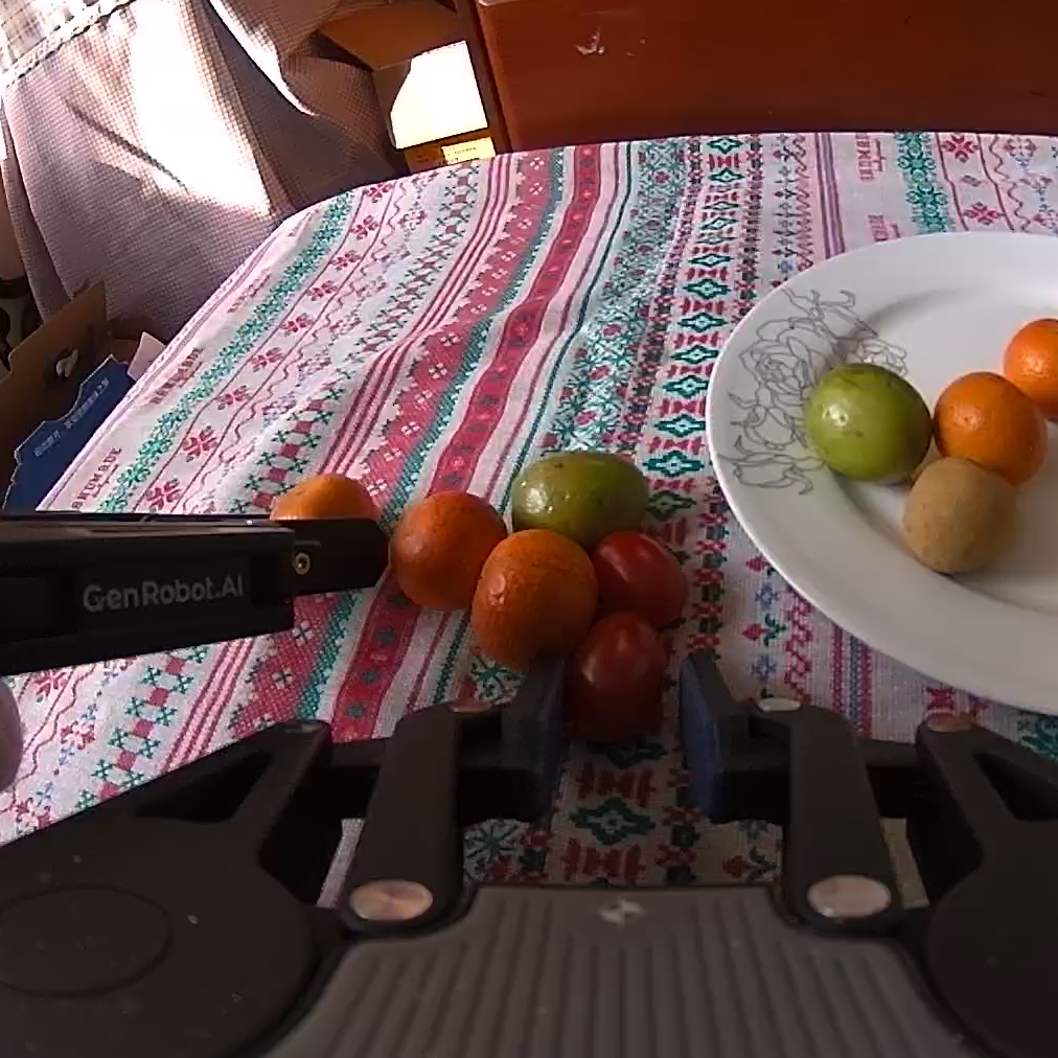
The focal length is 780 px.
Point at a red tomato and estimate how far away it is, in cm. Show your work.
Position in the image: (638, 576)
Endpoints: (639, 533), (639, 614)
Size in the image = 614 − 533 = 81 px
Real size ≈ 1.9 cm
Depth = focal length × real size ÷ size in the image = 780 × 1.9 ÷ 81 = 18.3 cm
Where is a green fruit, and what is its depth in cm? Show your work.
Position in the image: (865, 415)
Endpoints: (850, 477), (886, 369)
Size in the image = √((886 − 850)² + (477 − 369)²) = 114 px
Real size ≈ 2.9 cm
Depth = focal length × real size ÷ size in the image = 780 × 2.9 ÷ 114 = 19.8 cm
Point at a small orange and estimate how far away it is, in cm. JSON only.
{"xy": [986, 420], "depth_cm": 17.4}
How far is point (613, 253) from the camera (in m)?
0.321
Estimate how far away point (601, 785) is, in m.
0.156
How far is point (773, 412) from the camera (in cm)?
21.5
